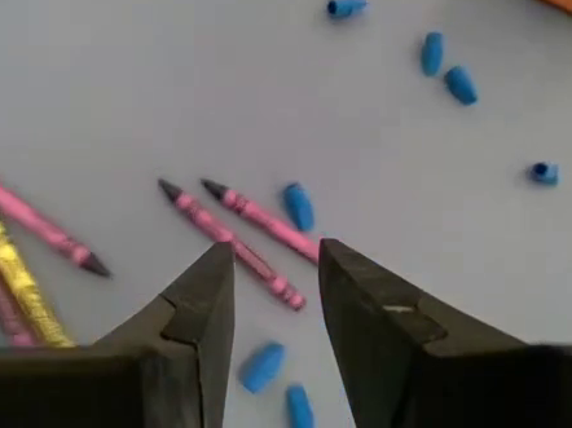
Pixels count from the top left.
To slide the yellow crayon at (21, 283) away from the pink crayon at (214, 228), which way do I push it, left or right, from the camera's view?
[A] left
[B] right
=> [A]
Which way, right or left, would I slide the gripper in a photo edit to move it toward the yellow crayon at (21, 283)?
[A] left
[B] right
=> [A]
